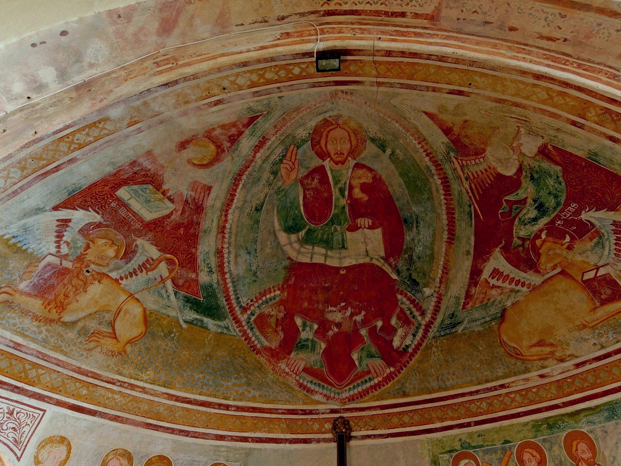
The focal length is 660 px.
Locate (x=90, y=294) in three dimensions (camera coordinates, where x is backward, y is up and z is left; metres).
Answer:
(-6.33, -0.58, 2.06)

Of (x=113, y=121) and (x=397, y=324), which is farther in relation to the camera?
(x=397, y=324)

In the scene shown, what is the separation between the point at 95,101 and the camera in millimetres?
4692

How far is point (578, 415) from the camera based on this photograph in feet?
19.9

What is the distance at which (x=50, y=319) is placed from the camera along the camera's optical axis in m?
6.15

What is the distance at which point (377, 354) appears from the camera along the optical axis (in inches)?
280

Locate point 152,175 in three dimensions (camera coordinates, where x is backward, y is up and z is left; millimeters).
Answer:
(-6099, 526, 1441)

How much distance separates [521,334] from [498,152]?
6.24ft

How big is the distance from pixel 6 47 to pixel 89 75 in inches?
21.6

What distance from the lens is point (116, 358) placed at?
650cm

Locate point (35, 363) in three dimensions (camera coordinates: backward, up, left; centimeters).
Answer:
(-605, -116, 244)

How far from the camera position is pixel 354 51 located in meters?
5.12

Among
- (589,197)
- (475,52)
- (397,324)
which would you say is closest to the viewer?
(475,52)

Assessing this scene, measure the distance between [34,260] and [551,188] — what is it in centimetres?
463

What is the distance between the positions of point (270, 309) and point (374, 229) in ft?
4.58

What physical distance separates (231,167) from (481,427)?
3.57m

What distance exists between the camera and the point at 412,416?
6.86 meters

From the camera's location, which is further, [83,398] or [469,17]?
[83,398]

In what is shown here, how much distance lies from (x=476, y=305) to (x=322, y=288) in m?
1.64

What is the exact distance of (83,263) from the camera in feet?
20.4

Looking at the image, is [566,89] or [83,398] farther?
[83,398]

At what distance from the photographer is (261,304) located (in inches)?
278

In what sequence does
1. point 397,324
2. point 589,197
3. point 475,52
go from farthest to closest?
point 397,324
point 589,197
point 475,52
